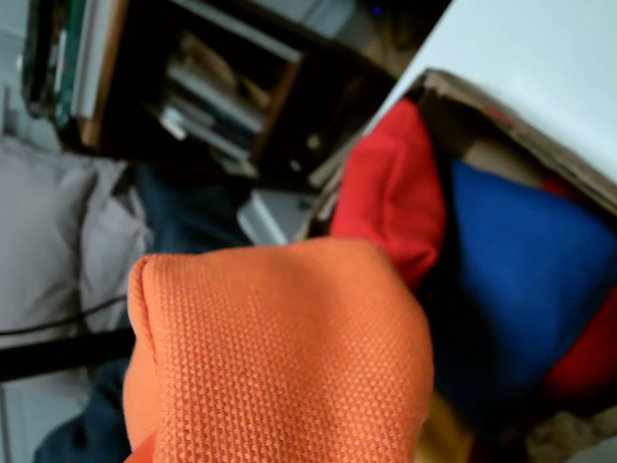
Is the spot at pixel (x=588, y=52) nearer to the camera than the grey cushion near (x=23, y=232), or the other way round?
the spot at pixel (x=588, y=52)
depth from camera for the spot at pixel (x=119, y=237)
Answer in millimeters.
620 mm
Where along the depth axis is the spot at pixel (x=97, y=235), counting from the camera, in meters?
0.641 m
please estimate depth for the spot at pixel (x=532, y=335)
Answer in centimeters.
13.3 cm
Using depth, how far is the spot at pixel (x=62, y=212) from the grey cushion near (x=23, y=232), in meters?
0.067 m
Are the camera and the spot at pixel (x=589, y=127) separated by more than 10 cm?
yes
